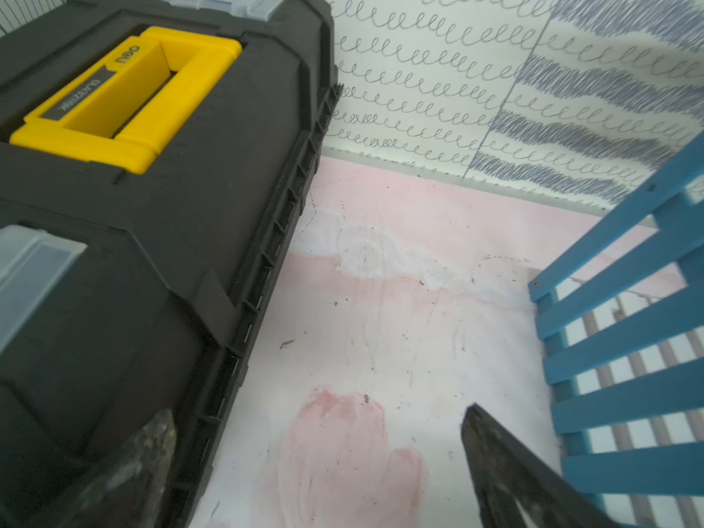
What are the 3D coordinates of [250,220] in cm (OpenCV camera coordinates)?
(-6.4, -2.6, 17.8)

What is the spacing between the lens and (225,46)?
0.568 feet

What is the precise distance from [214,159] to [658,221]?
0.919ft

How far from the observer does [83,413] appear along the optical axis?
8.2 centimetres

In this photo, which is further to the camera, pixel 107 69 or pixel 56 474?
pixel 107 69

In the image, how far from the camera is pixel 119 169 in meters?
0.115

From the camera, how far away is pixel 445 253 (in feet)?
1.142

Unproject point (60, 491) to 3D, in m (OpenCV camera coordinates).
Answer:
(-0.080, 0.058, 0.073)

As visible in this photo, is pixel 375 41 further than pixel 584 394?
Yes

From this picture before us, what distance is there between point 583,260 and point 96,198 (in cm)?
33.9

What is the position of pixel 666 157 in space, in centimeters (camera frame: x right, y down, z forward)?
(36.3, -11.6, 38.5)

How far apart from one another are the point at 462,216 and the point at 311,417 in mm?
278

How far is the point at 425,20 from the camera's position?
1.028 feet

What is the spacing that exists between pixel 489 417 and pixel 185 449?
126 millimetres

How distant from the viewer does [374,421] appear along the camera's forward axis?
24.9 centimetres

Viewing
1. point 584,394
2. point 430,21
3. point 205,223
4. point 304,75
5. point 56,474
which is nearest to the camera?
point 56,474

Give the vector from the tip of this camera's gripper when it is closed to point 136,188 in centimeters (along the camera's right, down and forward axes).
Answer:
(-7.8, -7.7, 1.7)

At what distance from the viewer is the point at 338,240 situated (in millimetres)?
338

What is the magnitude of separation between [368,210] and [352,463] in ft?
0.812

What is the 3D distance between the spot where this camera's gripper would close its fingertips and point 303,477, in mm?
163

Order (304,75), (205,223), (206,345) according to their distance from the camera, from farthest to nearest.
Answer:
(304,75), (206,345), (205,223)

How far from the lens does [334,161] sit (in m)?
0.407

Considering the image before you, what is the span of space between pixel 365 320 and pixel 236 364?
6.06 inches

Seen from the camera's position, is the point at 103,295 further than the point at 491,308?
No

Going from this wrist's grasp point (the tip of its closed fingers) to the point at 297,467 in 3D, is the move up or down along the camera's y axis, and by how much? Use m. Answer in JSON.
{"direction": "down", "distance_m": 0.096}

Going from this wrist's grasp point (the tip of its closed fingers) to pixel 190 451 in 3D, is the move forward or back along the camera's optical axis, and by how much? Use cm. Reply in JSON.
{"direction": "forward", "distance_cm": 3.6}

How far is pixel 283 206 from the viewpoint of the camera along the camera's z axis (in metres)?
0.215
